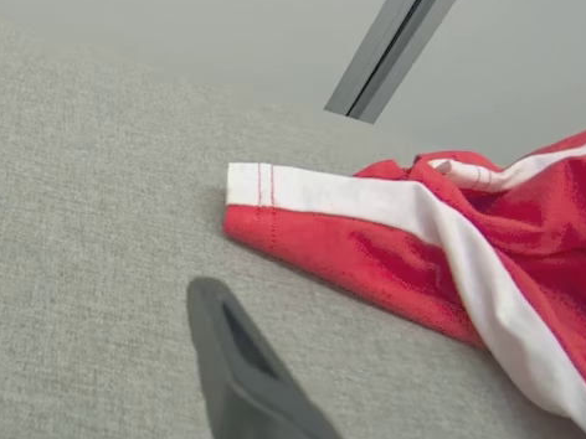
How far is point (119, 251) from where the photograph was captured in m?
0.204

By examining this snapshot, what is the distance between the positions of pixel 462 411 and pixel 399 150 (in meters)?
0.192

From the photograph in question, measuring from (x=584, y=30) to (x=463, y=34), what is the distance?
119 millimetres

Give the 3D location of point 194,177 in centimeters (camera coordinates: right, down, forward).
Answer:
(-4.2, -1.8, 26.6)

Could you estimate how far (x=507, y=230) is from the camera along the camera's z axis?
10.84 inches

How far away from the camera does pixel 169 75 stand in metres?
0.353

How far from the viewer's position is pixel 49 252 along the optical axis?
0.188 meters

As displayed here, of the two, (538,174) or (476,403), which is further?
(538,174)

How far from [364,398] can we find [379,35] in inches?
22.78

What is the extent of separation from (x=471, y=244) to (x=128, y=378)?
0.136 metres

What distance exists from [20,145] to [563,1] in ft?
2.135

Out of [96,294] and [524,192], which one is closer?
[96,294]

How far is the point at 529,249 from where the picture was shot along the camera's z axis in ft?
0.907

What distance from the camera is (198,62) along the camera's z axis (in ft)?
2.269

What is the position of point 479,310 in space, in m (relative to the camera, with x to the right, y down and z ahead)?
(0.062, 0.032, 0.242)

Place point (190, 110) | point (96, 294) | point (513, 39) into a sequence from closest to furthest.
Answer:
point (96, 294), point (190, 110), point (513, 39)

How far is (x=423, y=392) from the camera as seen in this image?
219 millimetres

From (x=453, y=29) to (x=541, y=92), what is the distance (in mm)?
133

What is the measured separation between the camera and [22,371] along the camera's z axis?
0.488 feet

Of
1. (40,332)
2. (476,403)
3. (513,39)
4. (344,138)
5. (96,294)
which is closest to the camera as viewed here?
(40,332)

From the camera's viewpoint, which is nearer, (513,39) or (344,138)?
(344,138)

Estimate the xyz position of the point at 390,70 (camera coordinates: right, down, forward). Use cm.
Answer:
(10.0, -16.4, 74.8)

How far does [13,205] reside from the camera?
0.198m
